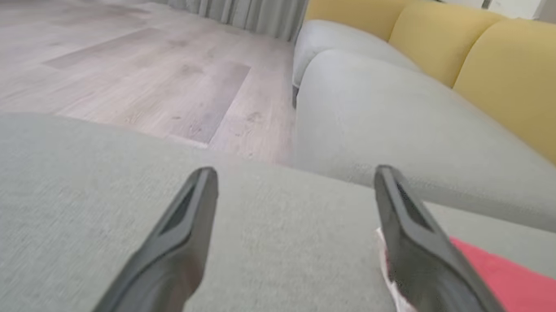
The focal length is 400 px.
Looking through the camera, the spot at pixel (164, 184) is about 34.0 cm away.
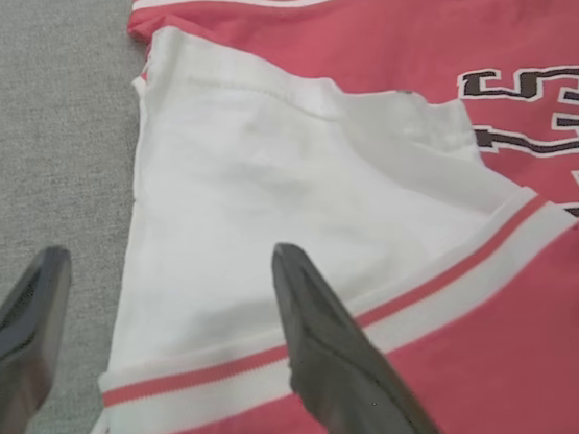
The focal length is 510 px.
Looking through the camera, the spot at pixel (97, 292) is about 14.6 cm away.
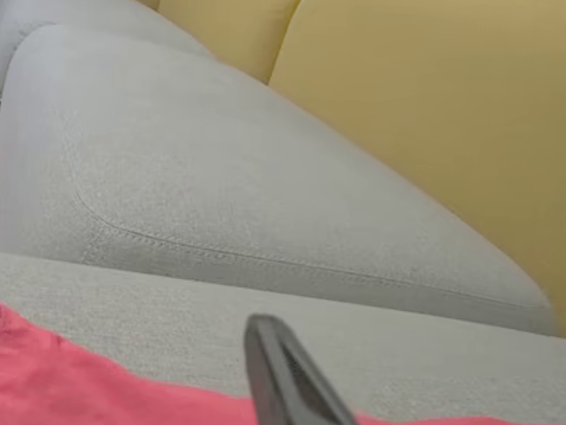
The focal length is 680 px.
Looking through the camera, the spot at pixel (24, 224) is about 67.5 cm away.
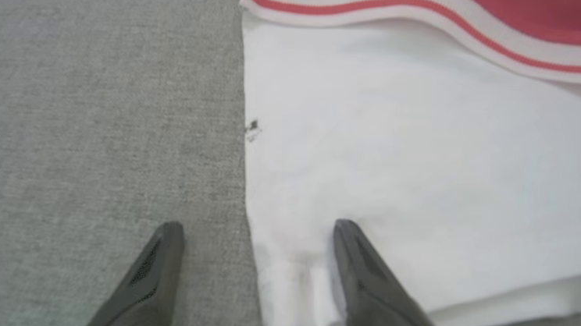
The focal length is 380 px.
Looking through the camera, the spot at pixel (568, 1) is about 13.3 cm away.
